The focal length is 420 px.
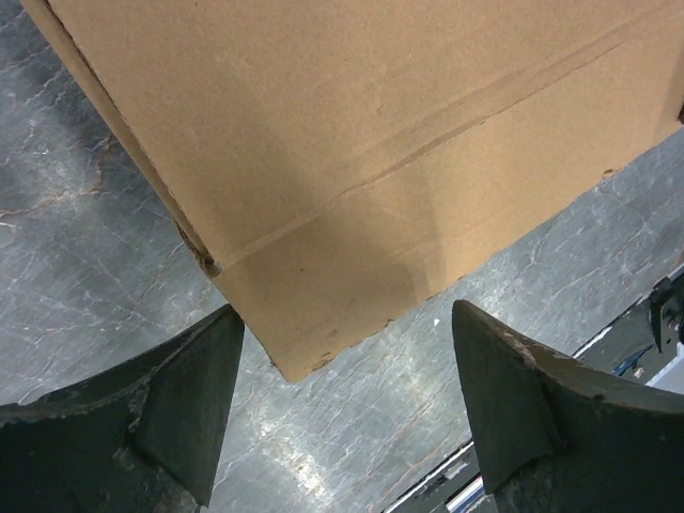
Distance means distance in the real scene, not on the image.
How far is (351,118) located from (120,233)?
10.9 cm

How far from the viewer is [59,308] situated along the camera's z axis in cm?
16.9

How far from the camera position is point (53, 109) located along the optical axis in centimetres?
14.7

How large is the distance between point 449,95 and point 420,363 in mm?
184

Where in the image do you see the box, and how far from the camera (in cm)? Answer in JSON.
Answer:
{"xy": [363, 128], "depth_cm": 12.7}

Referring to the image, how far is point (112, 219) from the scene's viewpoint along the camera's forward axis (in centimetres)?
16.7

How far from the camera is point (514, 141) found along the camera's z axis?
15.5cm

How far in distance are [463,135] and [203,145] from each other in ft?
0.281

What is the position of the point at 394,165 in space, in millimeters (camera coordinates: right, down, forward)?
(15, -30, 137)

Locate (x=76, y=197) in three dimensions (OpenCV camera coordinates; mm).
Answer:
(-105, -23, 159)

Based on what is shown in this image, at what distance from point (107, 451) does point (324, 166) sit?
0.294ft

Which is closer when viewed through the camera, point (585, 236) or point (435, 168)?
point (435, 168)

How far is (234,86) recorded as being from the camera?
4.21 inches

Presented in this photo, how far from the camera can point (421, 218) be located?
15.0cm

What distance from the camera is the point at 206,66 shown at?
0.102 m

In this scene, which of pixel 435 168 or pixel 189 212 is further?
pixel 435 168

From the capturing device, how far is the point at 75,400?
0.227 ft

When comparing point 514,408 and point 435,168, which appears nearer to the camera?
point 514,408
